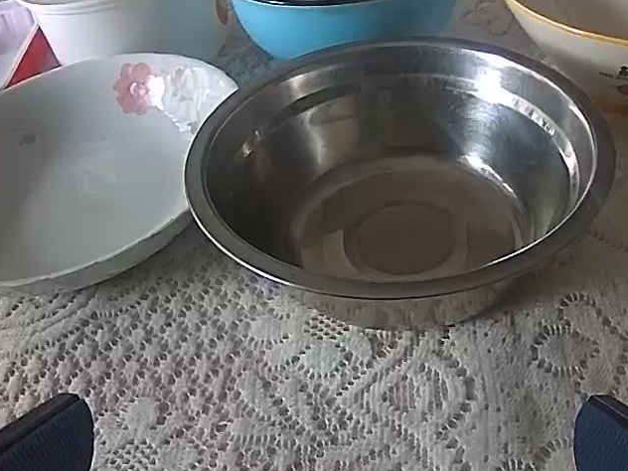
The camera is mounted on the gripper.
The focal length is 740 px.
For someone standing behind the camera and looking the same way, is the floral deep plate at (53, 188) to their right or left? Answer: left
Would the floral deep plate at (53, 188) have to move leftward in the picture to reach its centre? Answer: no
